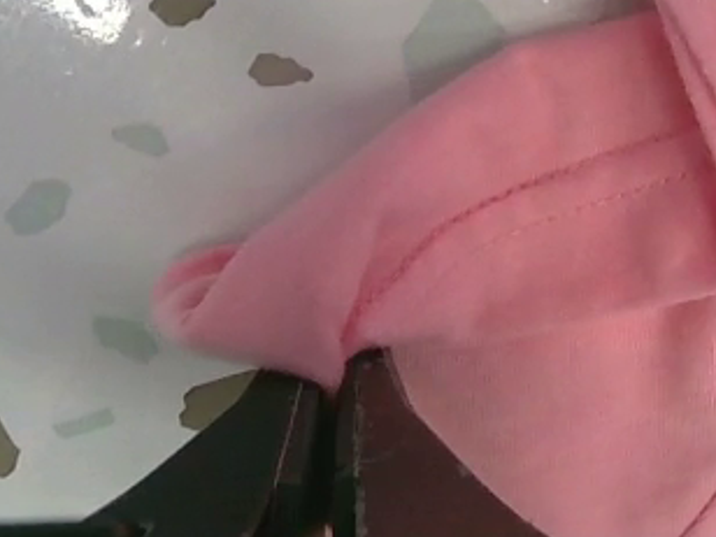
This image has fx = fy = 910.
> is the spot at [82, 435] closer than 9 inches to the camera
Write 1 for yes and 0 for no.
1
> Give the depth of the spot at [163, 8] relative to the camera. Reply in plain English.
The spot at [163, 8] sits 5.0 inches from the camera.
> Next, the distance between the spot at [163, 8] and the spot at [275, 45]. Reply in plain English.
A straight line from the spot at [163, 8] to the spot at [275, 45] would be 0.6 inches long.
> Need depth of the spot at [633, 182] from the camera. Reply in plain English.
From the viewpoint of this photo, the spot at [633, 182] is 5.2 inches away.
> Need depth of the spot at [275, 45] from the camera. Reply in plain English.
The spot at [275, 45] lies at roughly 5.1 inches from the camera.
